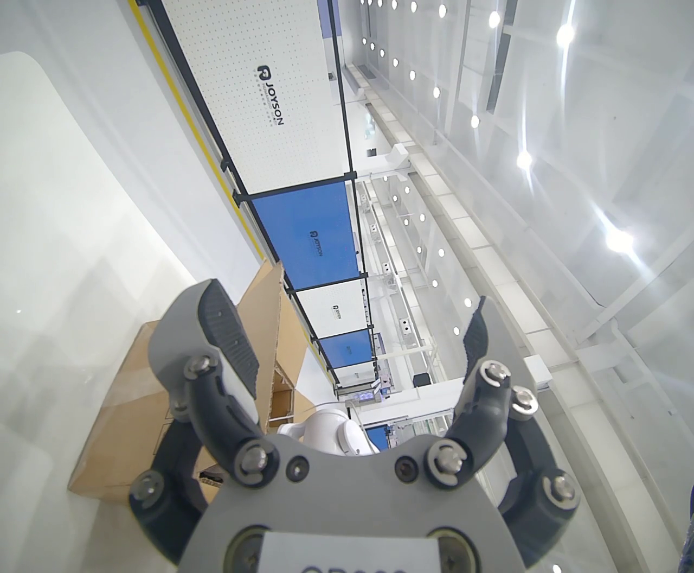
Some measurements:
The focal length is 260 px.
**Question:** Is the box located at (136, 413) less than 0.6 ft from the camera?
**Answer:** No

**Question:** Which is at a greater distance from the camera, point (391, 223) or point (358, 231)?
**Answer:** It would be point (391, 223).

**Question:** is point (326, 189) behind point (441, 177) depth-wise
**Answer:** No

**Question:** Camera distance of point (266, 69) in feet?
**Answer:** Looks like 5.8 ft.

**Question:** What's the distance to point (429, 281) from the camera position in feet?
**Answer:** 34.8 ft.

**Question:** I need the actual distance from point (429, 281) to the box located at (136, 413), not the on-screen one. I need it in feet.
**Answer:** It comes to 35.5 ft.

**Question:** what is distance of point (436, 35) to the camera
I need it in feet.
**Answer:** Somewhere near 28.1 ft.

